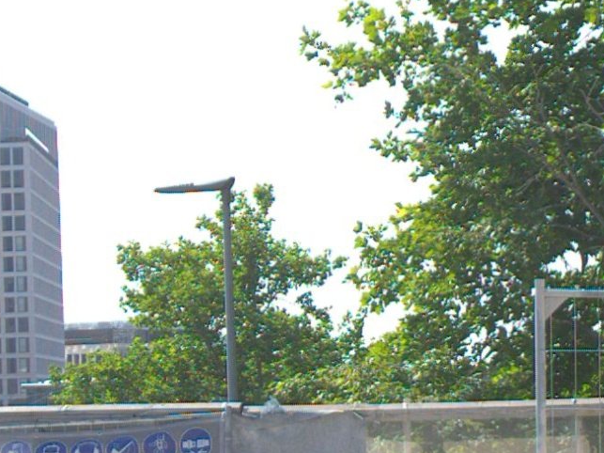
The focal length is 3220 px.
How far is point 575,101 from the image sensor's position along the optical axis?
26923 mm

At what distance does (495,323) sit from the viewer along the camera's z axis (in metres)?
28.9

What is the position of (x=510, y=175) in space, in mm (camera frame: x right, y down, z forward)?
(1687, -414, 26284)

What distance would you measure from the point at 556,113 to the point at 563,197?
756mm

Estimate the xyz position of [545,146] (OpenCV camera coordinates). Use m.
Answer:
(1.99, -0.66, 26.63)

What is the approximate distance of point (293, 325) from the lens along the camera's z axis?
66772mm

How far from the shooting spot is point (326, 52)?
94.0 ft

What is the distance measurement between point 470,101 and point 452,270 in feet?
7.03

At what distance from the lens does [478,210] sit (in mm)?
27631

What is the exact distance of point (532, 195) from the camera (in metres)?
26.0

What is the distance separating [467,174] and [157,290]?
41.9 meters

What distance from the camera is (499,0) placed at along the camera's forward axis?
92.5 ft

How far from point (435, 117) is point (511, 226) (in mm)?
2426

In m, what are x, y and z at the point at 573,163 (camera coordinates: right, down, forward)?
(2.08, -0.48, 24.78)

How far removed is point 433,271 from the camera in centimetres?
2962

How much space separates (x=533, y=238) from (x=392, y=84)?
2816 mm

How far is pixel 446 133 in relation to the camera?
26473 mm

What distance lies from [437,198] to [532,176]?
912 mm
